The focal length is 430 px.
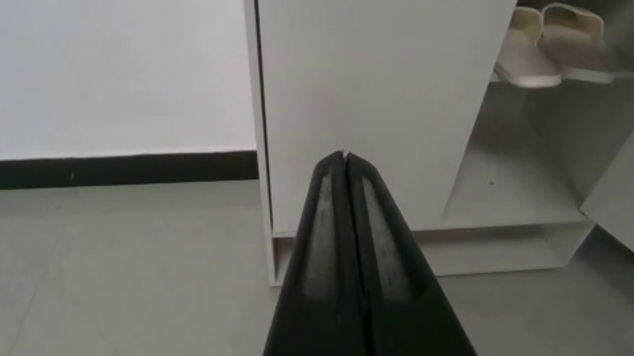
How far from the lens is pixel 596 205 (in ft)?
2.193

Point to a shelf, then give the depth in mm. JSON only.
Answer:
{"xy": [509, 181], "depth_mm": 745}

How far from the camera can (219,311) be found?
2.321ft

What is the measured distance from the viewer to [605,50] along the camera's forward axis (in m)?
0.618

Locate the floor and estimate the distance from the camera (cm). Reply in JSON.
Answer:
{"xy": [87, 285], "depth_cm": 73.6}

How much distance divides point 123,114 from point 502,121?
28.28 inches

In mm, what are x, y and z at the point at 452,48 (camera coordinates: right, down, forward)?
(138, -133, 446)

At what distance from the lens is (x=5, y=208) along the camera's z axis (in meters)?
0.849

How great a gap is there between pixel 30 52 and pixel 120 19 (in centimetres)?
16.8

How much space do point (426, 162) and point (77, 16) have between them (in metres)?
0.576

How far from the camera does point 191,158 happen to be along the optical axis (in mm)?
866

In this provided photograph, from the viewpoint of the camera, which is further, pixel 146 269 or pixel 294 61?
pixel 146 269

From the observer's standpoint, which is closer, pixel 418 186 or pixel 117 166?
pixel 418 186

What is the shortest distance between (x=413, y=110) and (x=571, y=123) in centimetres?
40.7

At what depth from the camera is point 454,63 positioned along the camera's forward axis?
1.510 feet

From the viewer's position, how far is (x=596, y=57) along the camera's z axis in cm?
58.1

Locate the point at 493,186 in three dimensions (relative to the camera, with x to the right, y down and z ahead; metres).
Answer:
(0.297, 0.014, 0.734)

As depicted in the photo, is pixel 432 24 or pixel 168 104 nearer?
pixel 432 24

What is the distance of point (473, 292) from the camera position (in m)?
0.747
